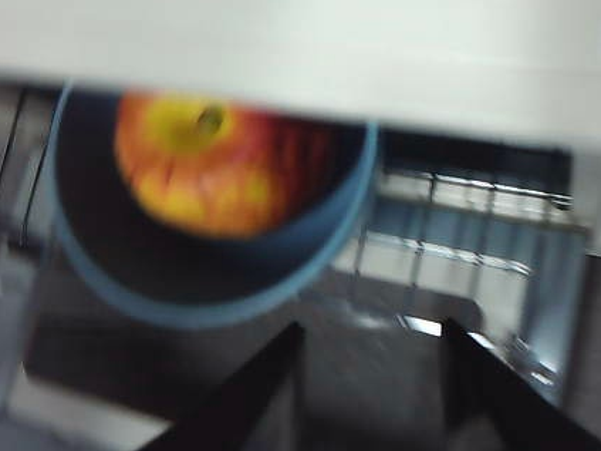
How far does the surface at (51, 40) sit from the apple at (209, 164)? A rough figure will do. 3 inches
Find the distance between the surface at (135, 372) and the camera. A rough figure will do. 14 inches
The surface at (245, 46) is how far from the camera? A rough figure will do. 5 inches
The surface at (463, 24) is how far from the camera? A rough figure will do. 4 inches
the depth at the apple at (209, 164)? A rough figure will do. 8 inches
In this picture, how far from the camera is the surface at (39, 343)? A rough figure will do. 15 inches
